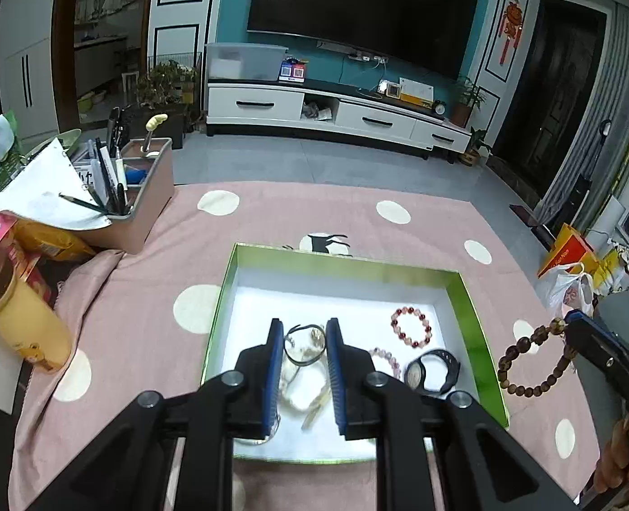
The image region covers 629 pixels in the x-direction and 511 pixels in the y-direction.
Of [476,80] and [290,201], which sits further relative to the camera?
[476,80]

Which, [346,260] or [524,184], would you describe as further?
[524,184]

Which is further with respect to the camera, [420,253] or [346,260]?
[420,253]

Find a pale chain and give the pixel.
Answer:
(298, 389)

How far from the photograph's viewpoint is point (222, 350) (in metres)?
0.251

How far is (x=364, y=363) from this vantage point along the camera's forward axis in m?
0.088

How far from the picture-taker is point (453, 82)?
178.9 cm

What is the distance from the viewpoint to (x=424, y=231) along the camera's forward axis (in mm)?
497

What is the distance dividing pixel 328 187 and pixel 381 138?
5.135 feet

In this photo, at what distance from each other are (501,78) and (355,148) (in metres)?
1.726

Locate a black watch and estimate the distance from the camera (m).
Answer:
[432, 370], 0.292 m

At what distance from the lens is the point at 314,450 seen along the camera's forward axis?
0.691ft

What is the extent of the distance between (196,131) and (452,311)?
189.4 cm

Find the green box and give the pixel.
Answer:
[468,303]

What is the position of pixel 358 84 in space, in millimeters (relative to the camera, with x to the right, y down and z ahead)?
(347, -1289, 1786)

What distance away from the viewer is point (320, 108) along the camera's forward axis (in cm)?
171.4

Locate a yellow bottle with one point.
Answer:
[19,316]

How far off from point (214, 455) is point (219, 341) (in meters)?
0.201

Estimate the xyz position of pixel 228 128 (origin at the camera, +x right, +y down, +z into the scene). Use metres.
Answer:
(-0.560, -0.837, 1.622)

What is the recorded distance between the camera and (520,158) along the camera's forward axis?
222.3 centimetres

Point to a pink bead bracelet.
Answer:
(389, 359)

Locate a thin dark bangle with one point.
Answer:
(303, 358)

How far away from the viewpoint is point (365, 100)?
1.601 m
